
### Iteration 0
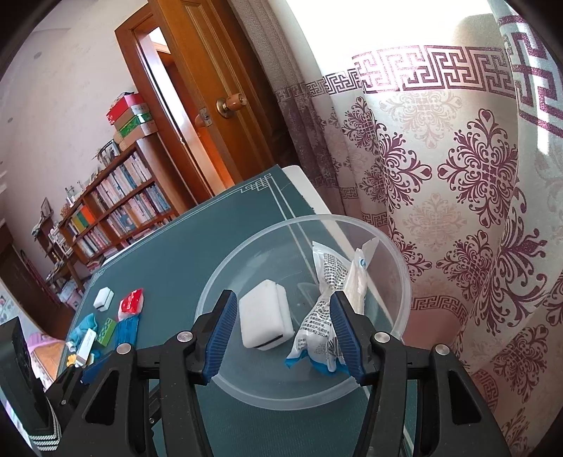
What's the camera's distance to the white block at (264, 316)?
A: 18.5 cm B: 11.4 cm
A
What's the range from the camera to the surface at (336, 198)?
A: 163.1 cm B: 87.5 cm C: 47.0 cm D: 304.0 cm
B
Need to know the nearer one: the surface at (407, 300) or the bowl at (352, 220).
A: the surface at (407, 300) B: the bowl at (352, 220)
A
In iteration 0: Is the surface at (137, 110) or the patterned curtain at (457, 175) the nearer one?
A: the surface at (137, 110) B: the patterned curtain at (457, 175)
B
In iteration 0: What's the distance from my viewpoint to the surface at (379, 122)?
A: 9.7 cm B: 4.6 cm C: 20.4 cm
C

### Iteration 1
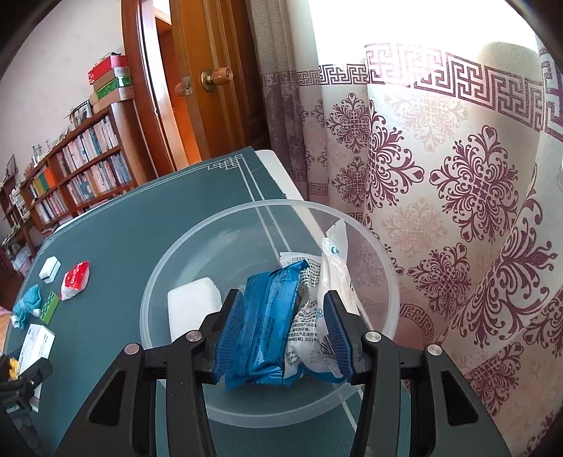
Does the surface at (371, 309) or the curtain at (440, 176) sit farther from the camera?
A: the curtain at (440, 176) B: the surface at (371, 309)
A
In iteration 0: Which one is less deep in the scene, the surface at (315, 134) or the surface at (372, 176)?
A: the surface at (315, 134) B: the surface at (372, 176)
B
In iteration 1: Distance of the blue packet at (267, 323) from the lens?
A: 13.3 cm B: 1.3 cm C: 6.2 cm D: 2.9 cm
A
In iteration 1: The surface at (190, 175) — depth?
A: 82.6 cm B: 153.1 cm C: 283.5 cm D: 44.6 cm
D
